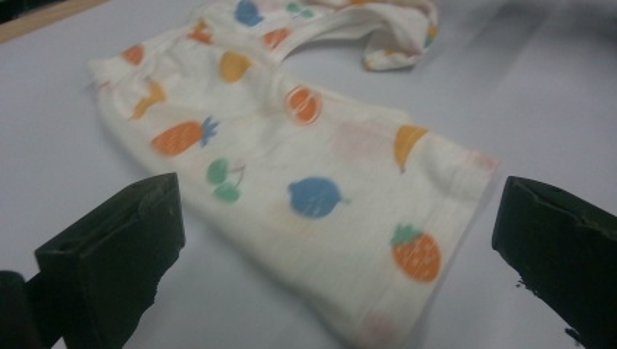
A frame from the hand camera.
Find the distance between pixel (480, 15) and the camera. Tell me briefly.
The range from the camera to pixel (480, 15) is 306 millimeters.
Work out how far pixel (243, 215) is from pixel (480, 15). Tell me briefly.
From pixel (243, 215) to pixel (480, 15) it is 303 millimeters.
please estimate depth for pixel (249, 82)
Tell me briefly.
From where the picture was taken, pixel (249, 82) is about 230 millimeters away.
